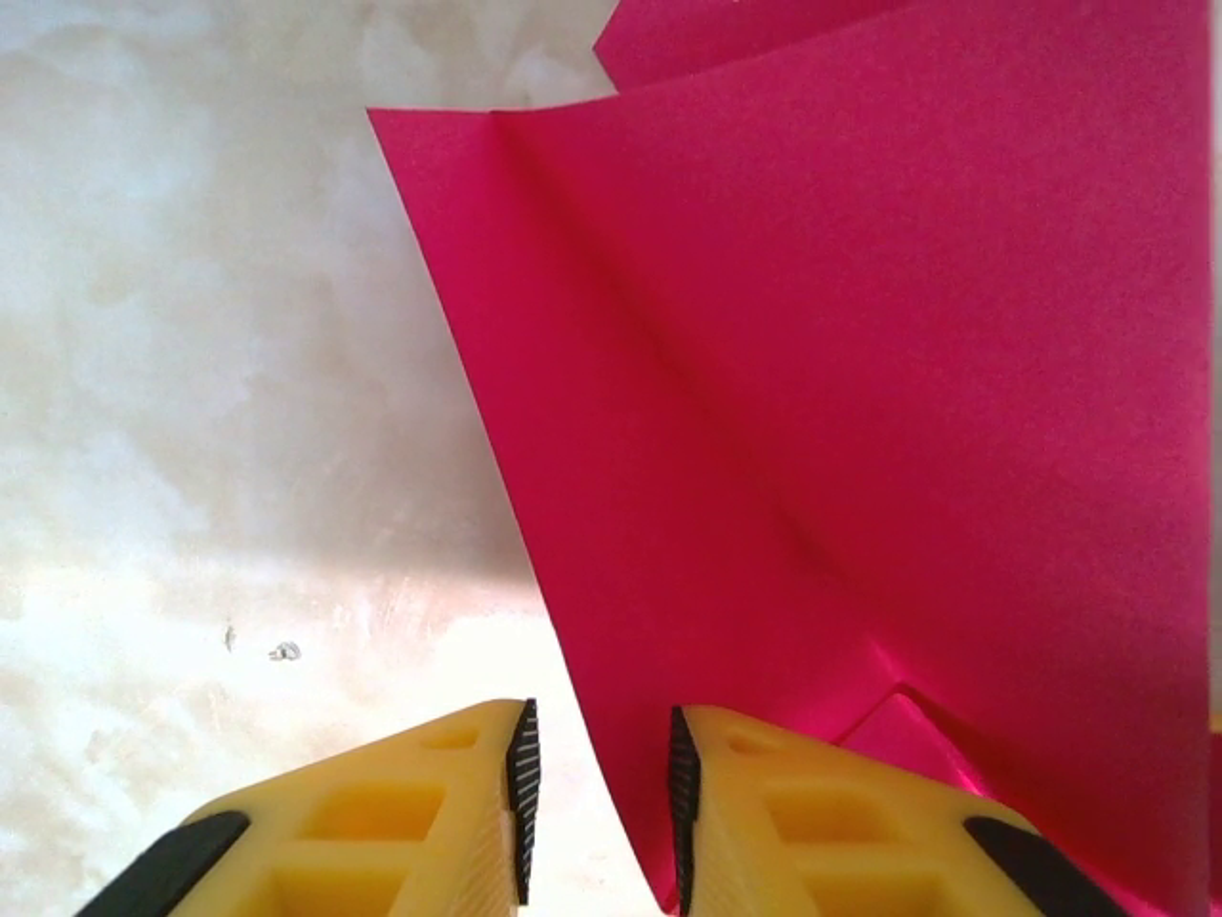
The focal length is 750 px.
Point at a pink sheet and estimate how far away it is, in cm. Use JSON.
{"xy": [829, 319], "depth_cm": 10.8}
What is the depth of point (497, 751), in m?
0.076
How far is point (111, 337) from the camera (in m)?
0.118
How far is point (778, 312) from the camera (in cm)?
10.8
